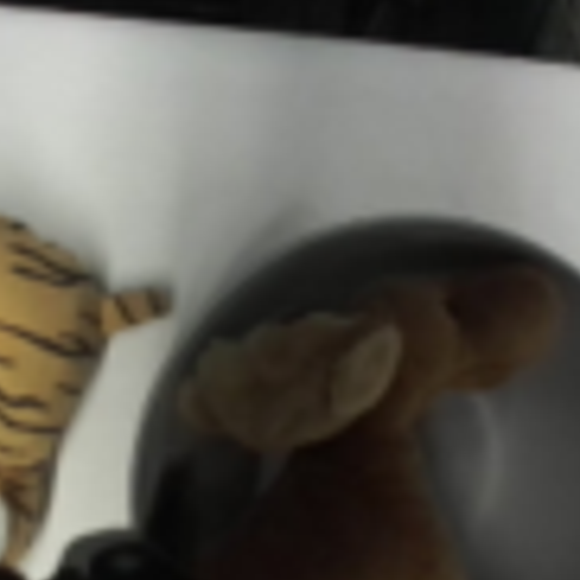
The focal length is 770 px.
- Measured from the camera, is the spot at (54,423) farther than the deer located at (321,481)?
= Yes
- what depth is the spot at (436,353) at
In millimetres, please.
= 239
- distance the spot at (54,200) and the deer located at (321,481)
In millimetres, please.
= 154
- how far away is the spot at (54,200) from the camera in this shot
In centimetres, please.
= 29.9
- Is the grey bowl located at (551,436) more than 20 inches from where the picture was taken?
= No
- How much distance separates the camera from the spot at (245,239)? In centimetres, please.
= 30.3
